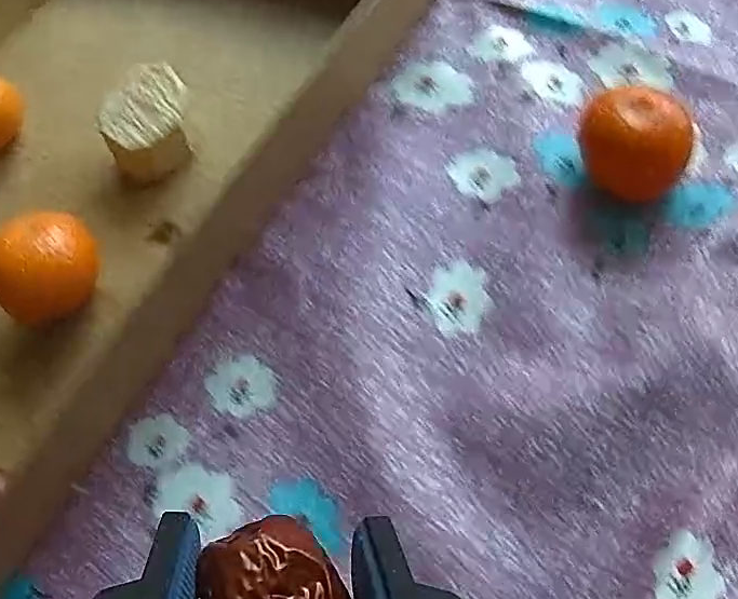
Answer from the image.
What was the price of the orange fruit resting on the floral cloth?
The photo does not show its price.
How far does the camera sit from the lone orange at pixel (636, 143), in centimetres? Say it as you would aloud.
Sixteen centimetres.
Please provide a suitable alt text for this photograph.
A gripper holds a wrinkled reddish-brown item above a floral cloth, near orange fruits and a cardboard-like box.
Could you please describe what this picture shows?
The picture shows a gripper holding a wrinkled, dark red object over a purple cloth with white and blue flowers, with an orange fruit on the cloth and a brown tray at the left containing further orange fruits and a pale, chunky piece.
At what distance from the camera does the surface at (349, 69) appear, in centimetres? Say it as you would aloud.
Twenty centimetres.
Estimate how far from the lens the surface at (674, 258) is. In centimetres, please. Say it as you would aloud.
Seventeen centimetres.
